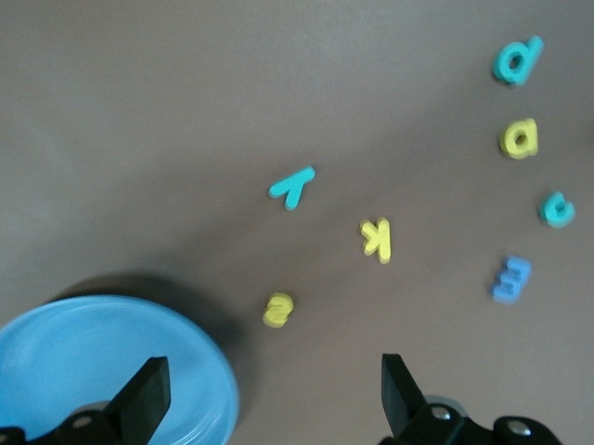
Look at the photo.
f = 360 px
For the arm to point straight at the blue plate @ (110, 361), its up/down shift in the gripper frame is 0.060 metres down.
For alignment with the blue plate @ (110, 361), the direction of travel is left.
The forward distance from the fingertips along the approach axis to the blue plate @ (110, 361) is 0.126 metres.
